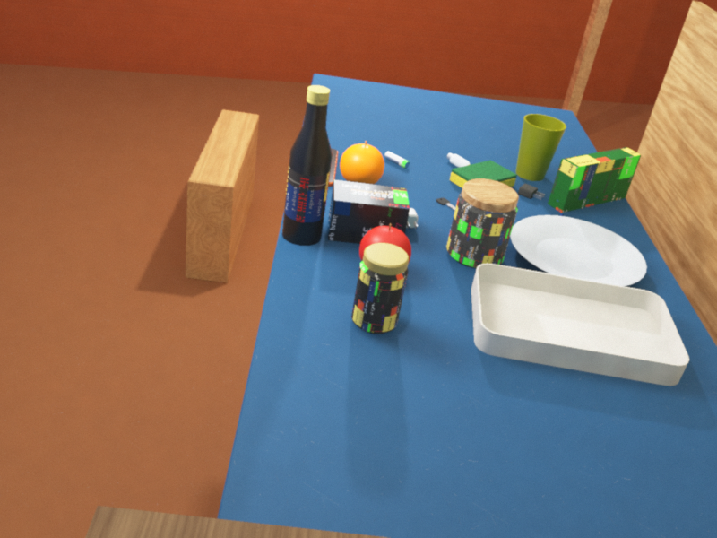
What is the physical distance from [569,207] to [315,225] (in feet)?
1.648

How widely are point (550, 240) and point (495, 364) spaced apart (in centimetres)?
36.7

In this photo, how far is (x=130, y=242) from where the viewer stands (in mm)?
2538

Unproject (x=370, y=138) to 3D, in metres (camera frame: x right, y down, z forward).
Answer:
(0.024, -0.260, 1.518)

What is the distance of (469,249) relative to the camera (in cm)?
112.9

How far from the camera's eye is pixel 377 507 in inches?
29.09

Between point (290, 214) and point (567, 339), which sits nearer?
point (567, 339)

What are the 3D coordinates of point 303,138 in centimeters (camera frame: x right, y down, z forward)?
(-7.7, -18.1, 105.7)

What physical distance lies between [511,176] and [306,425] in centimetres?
75.1

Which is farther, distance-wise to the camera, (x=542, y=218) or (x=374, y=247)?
(x=542, y=218)

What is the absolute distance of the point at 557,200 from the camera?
135.4 cm

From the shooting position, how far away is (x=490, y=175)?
138.9cm

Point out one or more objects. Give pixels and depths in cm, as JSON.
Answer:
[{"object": "jar", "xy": [482, 222], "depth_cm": 110.1}, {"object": "tray", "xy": [575, 325], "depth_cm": 105.2}, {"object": "bottle", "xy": [308, 173], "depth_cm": 107.0}]

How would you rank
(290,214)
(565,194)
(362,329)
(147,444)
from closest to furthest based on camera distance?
(362,329) < (290,214) < (565,194) < (147,444)

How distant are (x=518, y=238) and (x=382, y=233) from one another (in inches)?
10.58

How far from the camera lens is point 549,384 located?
3.080 feet

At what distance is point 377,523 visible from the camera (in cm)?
72.4

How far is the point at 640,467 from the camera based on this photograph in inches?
32.98
